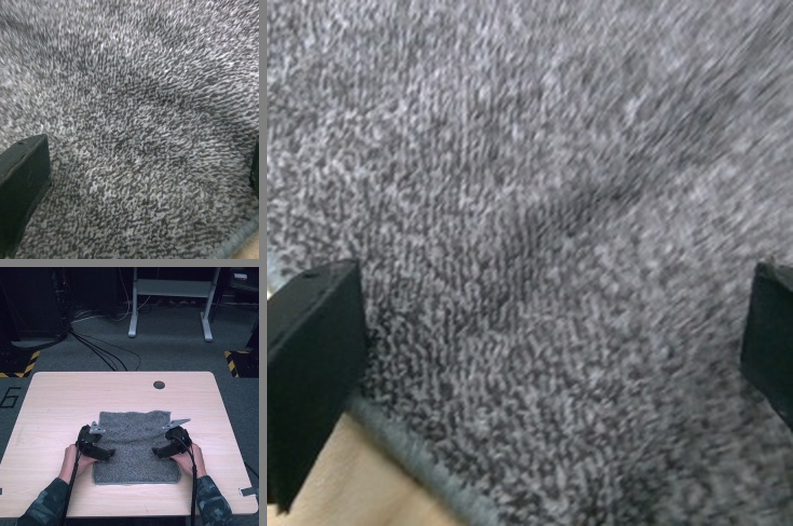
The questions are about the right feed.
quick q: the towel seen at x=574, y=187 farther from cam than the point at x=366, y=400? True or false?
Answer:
True
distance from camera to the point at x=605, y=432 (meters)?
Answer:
0.093 meters
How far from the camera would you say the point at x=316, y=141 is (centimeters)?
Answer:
12.2 centimeters
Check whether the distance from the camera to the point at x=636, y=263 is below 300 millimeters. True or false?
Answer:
True
